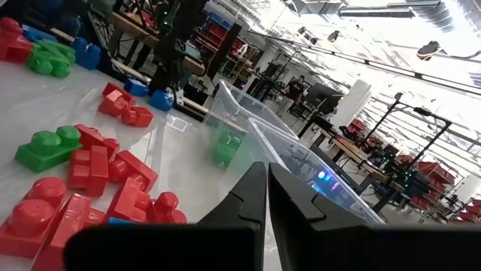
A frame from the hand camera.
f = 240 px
Query: How should I move, left or right, to get my gripper in line with the green brick near (47, 151)? Use a full sentence.
Result: Compared with the jaws, the green brick near (47, 151) is off to the left.
Query: From the fingertips, how far forward (along the gripper axis) is the green brick near (47, 151)? Use a full sentence.
Result: Ignoring sideways offset, the green brick near (47, 151) is ahead of the fingertips along the gripper's axis by 6.4 inches.
